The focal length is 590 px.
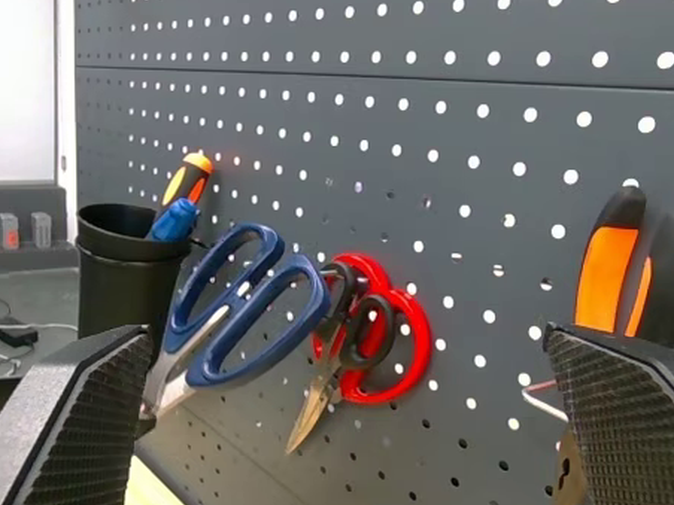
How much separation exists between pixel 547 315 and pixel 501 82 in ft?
0.35

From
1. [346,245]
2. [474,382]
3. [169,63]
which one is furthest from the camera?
[169,63]

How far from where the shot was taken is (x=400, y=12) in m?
0.31

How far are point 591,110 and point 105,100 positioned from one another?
473 millimetres

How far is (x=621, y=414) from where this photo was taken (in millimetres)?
85

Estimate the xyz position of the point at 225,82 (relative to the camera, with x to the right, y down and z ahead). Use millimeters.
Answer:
(-79, -121, 418)

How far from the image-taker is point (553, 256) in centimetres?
25.7

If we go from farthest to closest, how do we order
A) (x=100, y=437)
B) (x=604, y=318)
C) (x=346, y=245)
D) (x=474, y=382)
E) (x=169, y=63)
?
1. (x=169, y=63)
2. (x=346, y=245)
3. (x=474, y=382)
4. (x=604, y=318)
5. (x=100, y=437)

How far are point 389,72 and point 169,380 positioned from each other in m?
0.21

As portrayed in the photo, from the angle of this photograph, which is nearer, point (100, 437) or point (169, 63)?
point (100, 437)

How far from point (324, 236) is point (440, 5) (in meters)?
0.14

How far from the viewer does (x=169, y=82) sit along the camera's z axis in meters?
0.48

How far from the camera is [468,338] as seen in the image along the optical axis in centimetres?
29.1

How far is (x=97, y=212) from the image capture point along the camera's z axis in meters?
0.45

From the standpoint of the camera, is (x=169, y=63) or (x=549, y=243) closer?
(x=549, y=243)

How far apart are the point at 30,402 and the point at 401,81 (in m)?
0.27

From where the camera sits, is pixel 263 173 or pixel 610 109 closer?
pixel 610 109

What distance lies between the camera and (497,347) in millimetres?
281

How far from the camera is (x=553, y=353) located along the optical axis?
0.11 metres

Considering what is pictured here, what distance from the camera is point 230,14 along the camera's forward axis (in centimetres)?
40.8

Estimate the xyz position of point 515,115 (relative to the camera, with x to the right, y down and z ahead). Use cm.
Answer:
(7.8, -6.0, 26.6)

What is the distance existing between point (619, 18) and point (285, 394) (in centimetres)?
29.1

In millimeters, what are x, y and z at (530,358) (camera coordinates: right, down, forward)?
(87, 48, 269)
